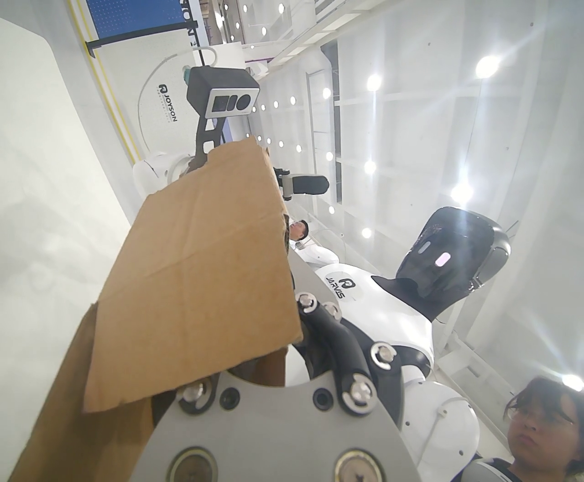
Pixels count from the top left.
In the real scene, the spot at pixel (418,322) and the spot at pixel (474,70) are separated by four hundred fifty-six centimetres, point to point.
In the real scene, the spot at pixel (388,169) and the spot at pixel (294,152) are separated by three hundred fourteen centimetres, point to point.
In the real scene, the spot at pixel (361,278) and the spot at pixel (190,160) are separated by forty-one centimetres, point to point.
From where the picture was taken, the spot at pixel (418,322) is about forty-four centimetres away.
